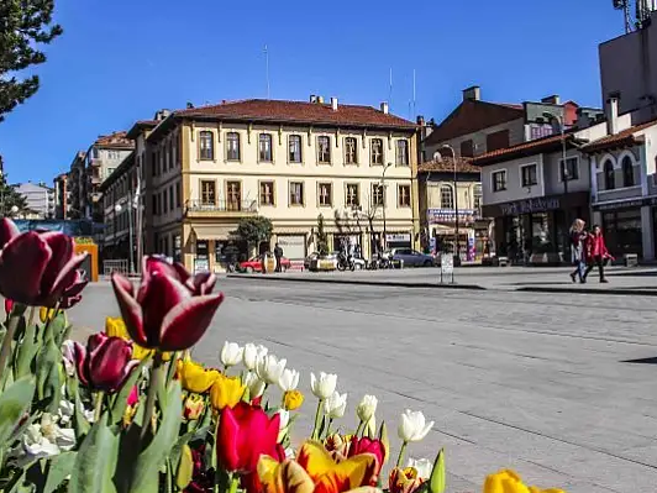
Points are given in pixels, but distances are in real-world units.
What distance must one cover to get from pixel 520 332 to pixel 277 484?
29.4ft

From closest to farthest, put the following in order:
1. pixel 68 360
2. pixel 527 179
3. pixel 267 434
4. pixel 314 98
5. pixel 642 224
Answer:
pixel 267 434, pixel 68 360, pixel 642 224, pixel 527 179, pixel 314 98

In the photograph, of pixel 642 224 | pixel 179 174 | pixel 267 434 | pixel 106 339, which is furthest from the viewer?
pixel 179 174

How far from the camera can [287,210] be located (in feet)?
181

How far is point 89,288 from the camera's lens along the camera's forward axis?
27958mm

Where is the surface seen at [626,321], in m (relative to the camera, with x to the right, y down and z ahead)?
(4.37, 1.10, 10.60)

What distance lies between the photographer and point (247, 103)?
56.2 m

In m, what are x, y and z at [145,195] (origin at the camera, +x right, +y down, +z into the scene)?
(-16.06, -4.44, 64.49)

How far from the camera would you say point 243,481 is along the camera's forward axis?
1267 mm

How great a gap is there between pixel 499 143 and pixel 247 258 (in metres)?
22.9

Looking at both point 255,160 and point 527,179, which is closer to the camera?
point 527,179

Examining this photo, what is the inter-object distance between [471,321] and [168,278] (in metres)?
10.8

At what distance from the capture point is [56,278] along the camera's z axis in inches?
46.9

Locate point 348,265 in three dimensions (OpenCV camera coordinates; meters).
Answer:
(1.35, 1.22, 48.17)

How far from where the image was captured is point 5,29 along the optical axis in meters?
12.3

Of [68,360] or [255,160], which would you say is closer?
[68,360]

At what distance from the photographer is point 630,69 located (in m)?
45.9

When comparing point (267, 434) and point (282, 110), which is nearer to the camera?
point (267, 434)

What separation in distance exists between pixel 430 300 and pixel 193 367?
14927 millimetres

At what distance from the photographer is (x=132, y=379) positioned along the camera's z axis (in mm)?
1688

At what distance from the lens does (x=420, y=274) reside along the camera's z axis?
33.2 meters

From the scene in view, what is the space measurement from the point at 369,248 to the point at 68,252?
2216 inches

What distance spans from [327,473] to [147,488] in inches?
10.4
